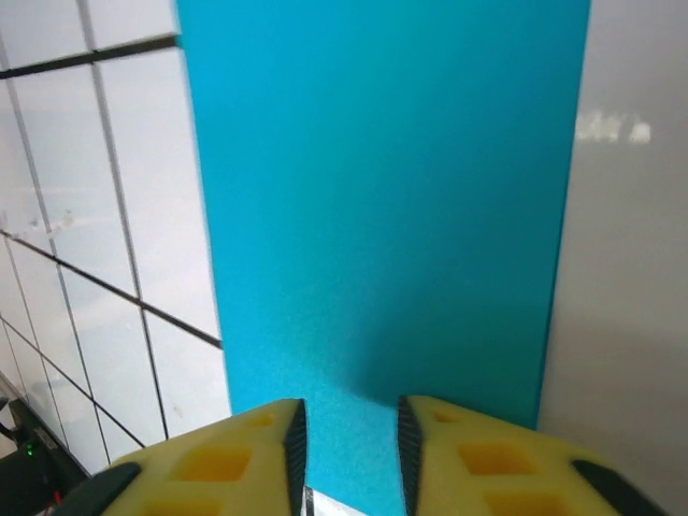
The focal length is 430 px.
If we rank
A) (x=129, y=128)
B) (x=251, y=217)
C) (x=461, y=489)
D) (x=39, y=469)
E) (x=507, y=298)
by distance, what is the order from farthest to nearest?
(x=39, y=469)
(x=129, y=128)
(x=251, y=217)
(x=507, y=298)
(x=461, y=489)

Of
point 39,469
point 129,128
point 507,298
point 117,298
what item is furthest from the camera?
point 39,469

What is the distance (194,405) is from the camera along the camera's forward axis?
185mm

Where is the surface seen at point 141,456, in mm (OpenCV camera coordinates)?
(-32, 30, 66)

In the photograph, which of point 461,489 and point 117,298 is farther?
point 117,298

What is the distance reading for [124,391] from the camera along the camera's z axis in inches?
9.37

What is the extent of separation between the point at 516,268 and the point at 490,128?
0.026m

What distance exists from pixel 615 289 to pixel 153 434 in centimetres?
23.3

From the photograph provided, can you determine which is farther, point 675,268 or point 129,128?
point 129,128

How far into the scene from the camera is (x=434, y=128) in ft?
0.265

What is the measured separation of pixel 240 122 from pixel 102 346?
18.7 cm

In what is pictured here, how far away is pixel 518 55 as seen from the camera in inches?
2.69

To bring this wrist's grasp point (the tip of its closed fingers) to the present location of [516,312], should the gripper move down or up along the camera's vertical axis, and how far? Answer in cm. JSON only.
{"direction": "up", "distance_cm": 2.5}

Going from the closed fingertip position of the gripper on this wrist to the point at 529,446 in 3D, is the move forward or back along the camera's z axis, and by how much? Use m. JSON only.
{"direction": "back", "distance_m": 0.027}

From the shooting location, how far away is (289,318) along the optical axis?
124 millimetres

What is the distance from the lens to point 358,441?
0.120 metres

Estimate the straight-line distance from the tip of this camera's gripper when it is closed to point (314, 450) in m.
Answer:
0.050

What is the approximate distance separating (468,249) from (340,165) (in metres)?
0.035

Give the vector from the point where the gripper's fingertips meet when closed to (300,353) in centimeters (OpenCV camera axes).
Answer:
(-1.5, -0.8, 3.2)

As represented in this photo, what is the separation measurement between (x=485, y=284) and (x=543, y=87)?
0.119 feet

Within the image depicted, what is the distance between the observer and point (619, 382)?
2.88 inches

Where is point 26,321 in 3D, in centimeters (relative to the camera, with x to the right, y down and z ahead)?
(-25.8, 4.8, 34.2)

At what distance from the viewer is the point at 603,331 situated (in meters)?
0.072

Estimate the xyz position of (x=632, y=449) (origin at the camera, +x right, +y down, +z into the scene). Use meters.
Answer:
(0.052, 0.033, 0.075)

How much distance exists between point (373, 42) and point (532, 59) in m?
0.031

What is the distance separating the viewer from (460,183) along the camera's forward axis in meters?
0.081
